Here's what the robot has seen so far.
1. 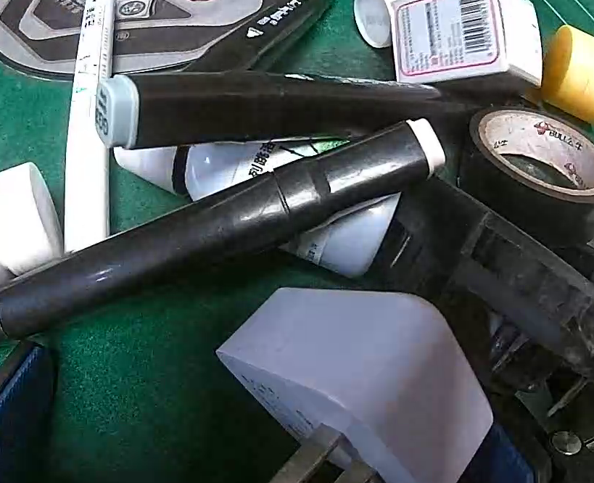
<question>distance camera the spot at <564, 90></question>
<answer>15.8 centimeters</answer>
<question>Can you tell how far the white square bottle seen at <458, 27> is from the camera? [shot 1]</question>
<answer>12.8 centimeters</answer>
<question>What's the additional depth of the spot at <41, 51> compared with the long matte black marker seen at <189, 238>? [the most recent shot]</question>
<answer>7.5 centimeters</answer>
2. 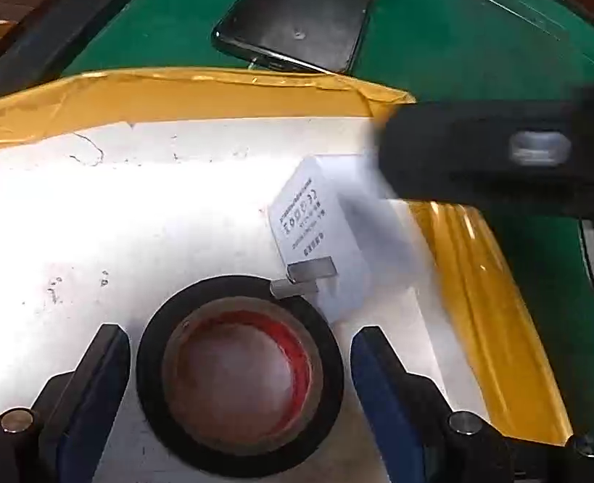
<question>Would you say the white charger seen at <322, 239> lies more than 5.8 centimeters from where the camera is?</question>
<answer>yes</answer>
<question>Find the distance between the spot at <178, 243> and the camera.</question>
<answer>14.4 centimeters</answer>
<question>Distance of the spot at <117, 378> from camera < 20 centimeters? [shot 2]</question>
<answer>yes</answer>
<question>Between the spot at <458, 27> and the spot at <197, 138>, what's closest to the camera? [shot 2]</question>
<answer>the spot at <197, 138></answer>
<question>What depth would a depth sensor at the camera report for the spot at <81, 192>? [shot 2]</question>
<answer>13.7 centimeters</answer>
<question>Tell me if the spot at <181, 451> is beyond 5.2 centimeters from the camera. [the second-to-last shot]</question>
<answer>yes</answer>
